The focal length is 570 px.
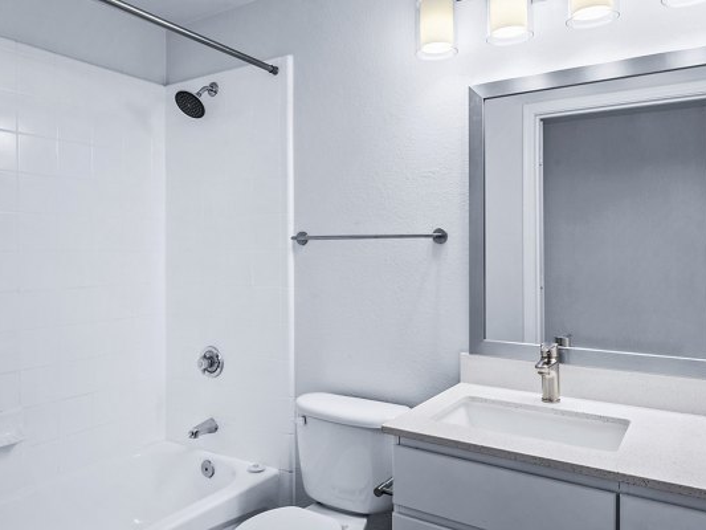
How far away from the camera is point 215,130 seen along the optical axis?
2496 millimetres

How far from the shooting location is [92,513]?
7.42 ft

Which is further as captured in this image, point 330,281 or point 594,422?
point 330,281

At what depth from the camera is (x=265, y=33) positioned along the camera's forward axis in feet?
7.77

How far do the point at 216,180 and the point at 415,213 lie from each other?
0.97m

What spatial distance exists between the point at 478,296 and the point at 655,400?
0.58m

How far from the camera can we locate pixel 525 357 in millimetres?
1783

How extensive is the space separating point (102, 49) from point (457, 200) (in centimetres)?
164

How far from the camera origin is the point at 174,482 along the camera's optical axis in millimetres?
2469

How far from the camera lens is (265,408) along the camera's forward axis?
237cm

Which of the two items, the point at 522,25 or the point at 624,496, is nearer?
the point at 624,496

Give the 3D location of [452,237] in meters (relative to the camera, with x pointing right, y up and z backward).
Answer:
(0.33, 0.09, -1.93)

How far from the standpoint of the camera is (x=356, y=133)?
2.13 meters

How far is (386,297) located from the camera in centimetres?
208

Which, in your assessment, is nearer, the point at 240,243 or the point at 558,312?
the point at 558,312

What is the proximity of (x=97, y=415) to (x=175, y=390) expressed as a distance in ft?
1.21

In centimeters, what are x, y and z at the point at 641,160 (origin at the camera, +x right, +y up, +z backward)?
(80, 29, -160)

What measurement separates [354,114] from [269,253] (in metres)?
0.66

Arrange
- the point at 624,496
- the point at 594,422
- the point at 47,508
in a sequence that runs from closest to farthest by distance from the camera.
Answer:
the point at 624,496 → the point at 594,422 → the point at 47,508

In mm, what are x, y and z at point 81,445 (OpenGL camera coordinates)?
(-1108, -737, -2324)

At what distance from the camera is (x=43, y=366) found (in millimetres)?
2181

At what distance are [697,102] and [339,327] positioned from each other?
4.42 feet

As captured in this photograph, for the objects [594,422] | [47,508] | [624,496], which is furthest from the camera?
[47,508]
